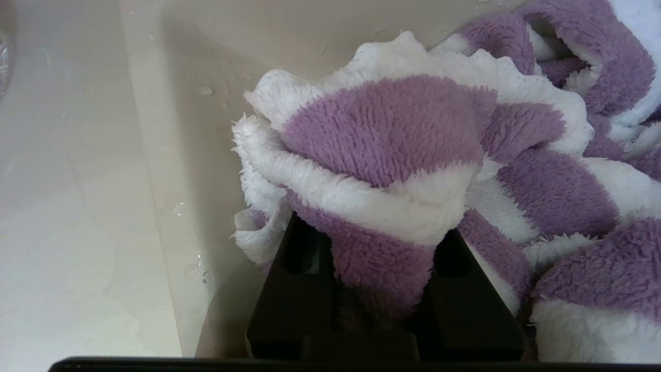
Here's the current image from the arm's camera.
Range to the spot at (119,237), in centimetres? It's roughly 19.9 centimetres from the lens.
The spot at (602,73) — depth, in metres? 0.136 metres.
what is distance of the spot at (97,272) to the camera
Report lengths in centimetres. Its depth is about 20.2 centimetres.
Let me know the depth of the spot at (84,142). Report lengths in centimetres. Estimated at 21.2 centimetres.
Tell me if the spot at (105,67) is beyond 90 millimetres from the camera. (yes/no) yes
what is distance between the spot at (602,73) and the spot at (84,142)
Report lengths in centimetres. They're about 28.0 centimetres apart.
